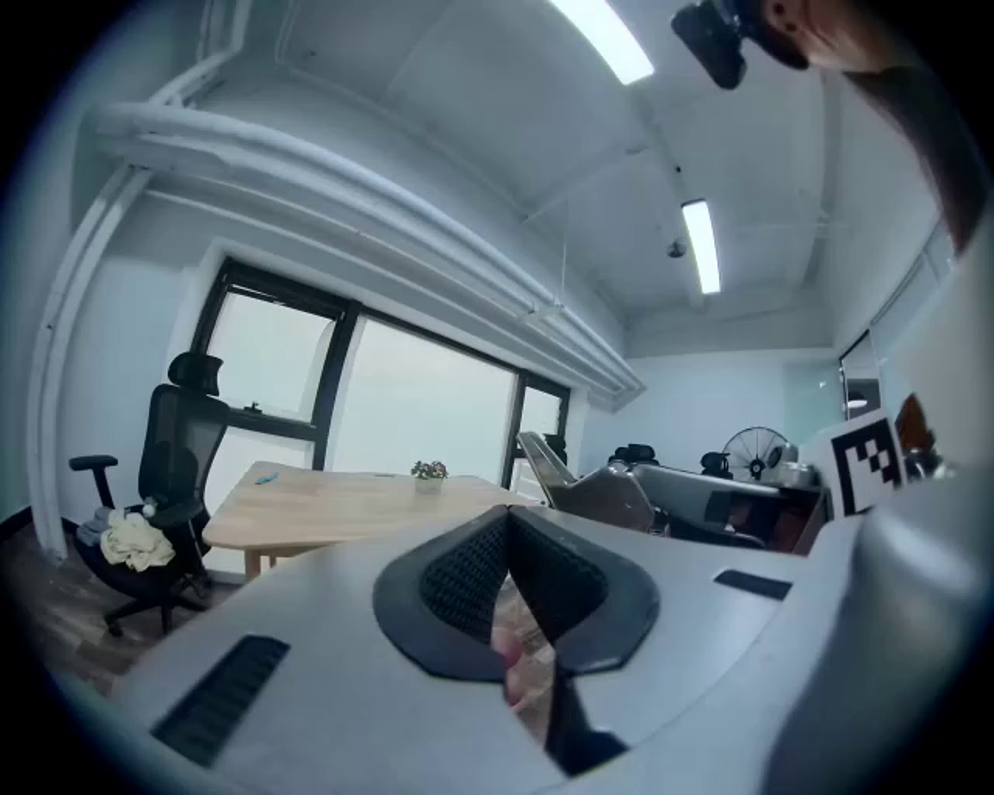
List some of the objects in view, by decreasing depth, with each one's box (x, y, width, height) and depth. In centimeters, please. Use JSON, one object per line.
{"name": "black office chair", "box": [544, 433, 24, 31], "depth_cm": 220.5}
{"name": "potted flower plant", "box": [412, 461, 37, 33], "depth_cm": 116.2}

